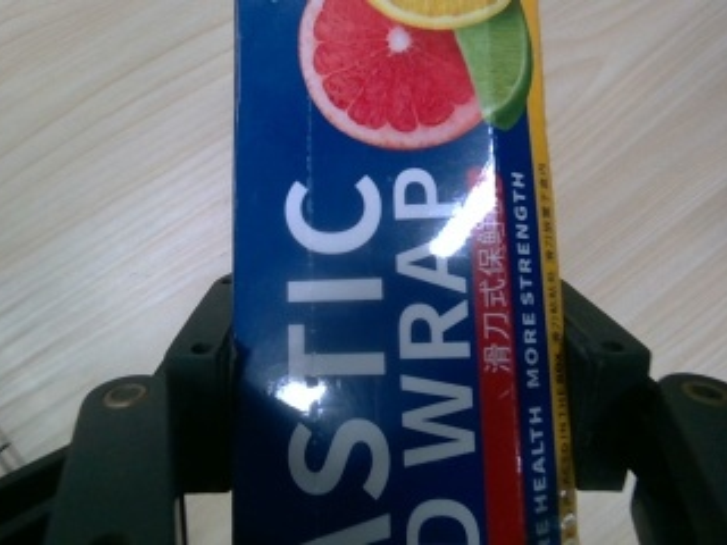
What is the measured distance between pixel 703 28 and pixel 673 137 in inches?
2.85

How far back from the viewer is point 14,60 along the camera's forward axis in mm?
237

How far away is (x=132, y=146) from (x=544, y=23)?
9.46 inches

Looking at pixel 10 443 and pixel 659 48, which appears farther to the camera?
pixel 659 48

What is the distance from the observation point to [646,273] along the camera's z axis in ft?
0.96

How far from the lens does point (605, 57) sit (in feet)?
0.97

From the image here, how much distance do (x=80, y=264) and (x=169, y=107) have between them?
9.1cm

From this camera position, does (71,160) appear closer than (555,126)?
Yes

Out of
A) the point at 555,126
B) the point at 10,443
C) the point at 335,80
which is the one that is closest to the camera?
the point at 335,80

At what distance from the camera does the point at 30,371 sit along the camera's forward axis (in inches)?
9.09

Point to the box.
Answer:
(385, 341)

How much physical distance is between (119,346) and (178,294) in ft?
0.13

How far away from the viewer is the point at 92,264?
0.24 meters

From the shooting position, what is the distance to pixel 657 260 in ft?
0.96

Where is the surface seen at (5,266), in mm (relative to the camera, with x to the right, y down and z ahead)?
(-175, -3, 231)

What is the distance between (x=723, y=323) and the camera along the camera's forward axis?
299 millimetres

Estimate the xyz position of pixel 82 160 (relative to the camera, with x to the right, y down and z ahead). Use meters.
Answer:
(-0.141, -0.057, 0.240)

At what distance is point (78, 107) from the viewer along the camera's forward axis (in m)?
0.24
